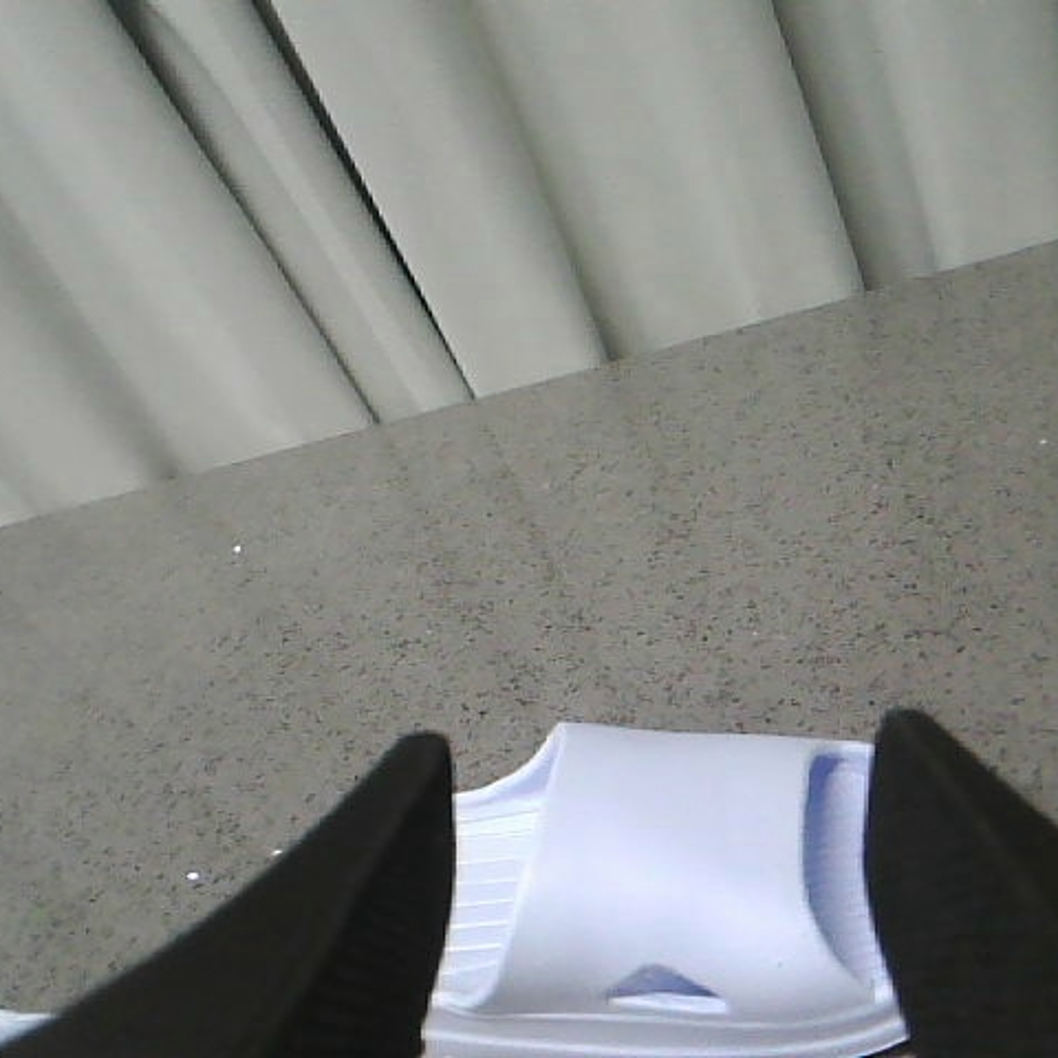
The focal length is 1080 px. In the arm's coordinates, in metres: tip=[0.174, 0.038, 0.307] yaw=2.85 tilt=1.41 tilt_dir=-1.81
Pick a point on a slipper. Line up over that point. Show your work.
Slipper: at (662, 887)
Going straight down, the gripper lands: below the picture
Error right in the picture ≈ -0.049 m
Error up in the picture ≈ 0.110 m
Picture right, in the arm's axes = (cos(yaw), sin(yaw)) = (cos(2.85), sin(2.85)) = (-0.958, 0.287)
Picture up, in the arm's axes = (-sin(yaw), cos(yaw)) = (-0.287, -0.958)
Move = error right · picture right + error up · picture up = -0.049 · (-0.958, 0.287) + 0.110 · (-0.287, -0.958) = (0.015, -0.119) m
Goal = tip + move = (0.174, 0.038) + (0.015, -0.119) = (0.189, -0.081) m
Distance to move = √(0.015² + (-0.119)²) = 0.120 m
Already lined up (within 0.02 m)? 0.120 ≥ 0.02, so no
